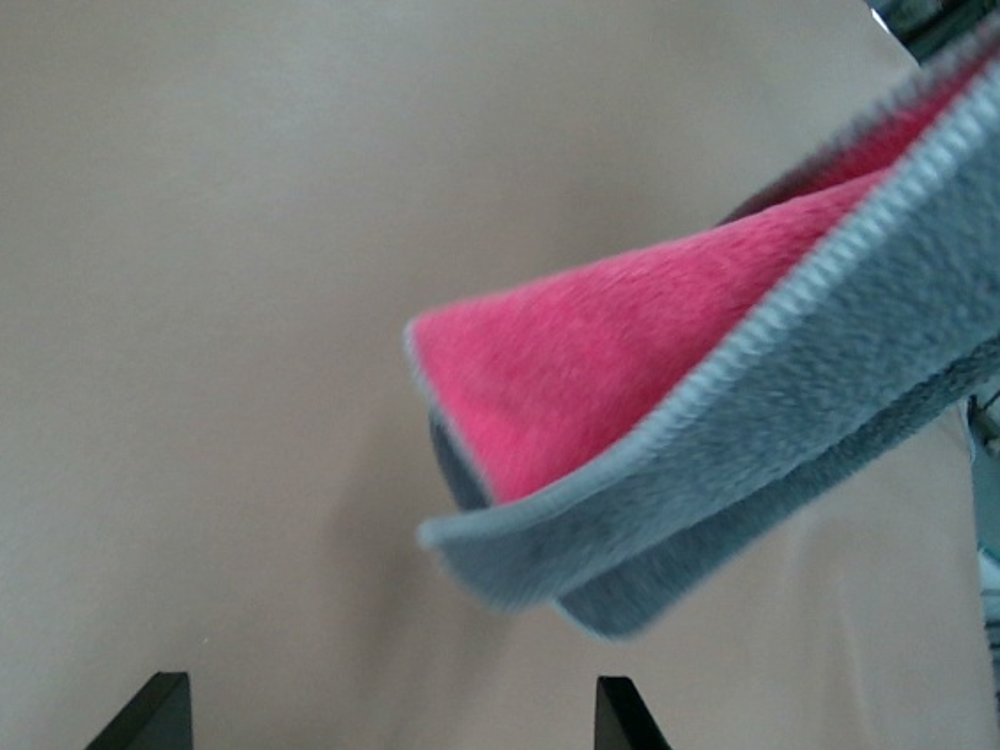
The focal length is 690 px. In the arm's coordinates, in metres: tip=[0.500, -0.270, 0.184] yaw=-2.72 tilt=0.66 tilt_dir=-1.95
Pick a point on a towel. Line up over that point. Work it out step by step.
Towel: pixel (698, 372)
Going straight down, the gripper lands at: (224, 689)
Error right in the picture: about 0.062 m
Error up in the picture: about 0.077 m
Picture right, in the arm's axes = (cos(yaw), sin(yaw)) = (cos(-2.72), sin(-2.72)) = (-0.912, -0.409)
Picture up, in the arm's axes = (-sin(yaw), cos(yaw)) = (0.409, -0.912)
Move = error right * picture right + error up * picture up = 0.062 * (-0.912, -0.409) + 0.077 * (0.409, -0.912) = (-0.025, -0.096) m
Goal = tip + move = (0.500, -0.270) + (-0.025, -0.096) = (0.475, -0.366) m
Distance to move = sqrt((-0.025)^2 + (-0.096)^2) = 0.099 m
Lined up before the move (within 0.02 m)? 0.099 >= 0.02, so no
